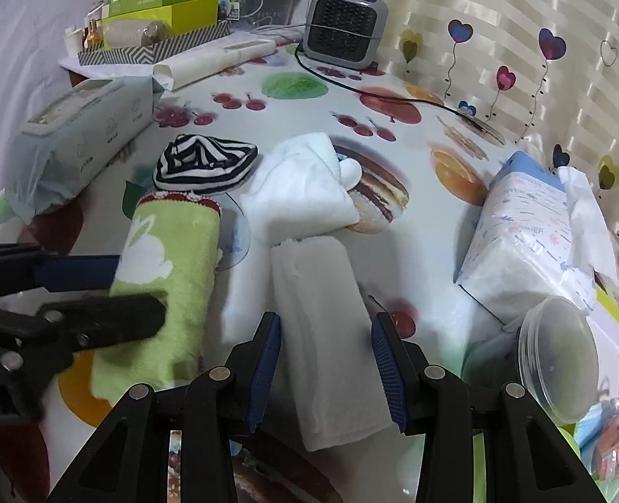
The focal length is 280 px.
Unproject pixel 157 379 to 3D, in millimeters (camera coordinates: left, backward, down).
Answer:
(62, -92, 52)

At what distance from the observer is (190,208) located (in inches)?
5.12

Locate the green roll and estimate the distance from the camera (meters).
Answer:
[163,282], 0.110 meters

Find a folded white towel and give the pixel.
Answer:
[326, 331]

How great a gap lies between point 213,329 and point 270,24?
71.0 centimetres

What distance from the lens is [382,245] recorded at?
0.588ft

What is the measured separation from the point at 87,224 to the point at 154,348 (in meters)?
0.13

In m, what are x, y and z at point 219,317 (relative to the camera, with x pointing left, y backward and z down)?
(0.048, -0.139, 0.035)

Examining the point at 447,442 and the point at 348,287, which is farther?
the point at 348,287

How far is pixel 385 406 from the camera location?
0.11m

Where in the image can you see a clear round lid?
(556, 358)

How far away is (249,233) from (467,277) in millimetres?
142

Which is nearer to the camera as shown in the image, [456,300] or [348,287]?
[348,287]

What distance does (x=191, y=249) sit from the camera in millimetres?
120

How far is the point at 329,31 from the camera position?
0.33 metres

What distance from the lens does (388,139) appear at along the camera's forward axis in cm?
25.7

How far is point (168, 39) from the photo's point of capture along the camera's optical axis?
0.33 metres

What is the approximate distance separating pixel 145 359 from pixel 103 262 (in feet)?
0.21

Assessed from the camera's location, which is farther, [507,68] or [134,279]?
[507,68]

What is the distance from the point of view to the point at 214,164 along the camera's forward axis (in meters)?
0.17
